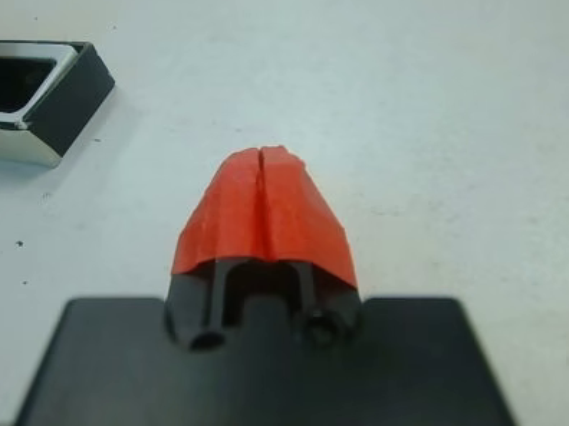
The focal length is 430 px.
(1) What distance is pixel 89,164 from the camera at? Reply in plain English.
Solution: Pixel 89,164 is at a depth of 156 mm.
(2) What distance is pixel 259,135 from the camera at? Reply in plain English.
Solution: Pixel 259,135 is at a depth of 149 mm.
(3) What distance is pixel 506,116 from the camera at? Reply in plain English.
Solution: Pixel 506,116 is at a depth of 137 mm.
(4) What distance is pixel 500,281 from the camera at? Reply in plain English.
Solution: Pixel 500,281 is at a depth of 106 mm.
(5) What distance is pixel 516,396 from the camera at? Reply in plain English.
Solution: Pixel 516,396 is at a depth of 91 mm.
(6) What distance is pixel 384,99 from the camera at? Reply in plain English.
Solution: Pixel 384,99 is at a depth of 150 mm.
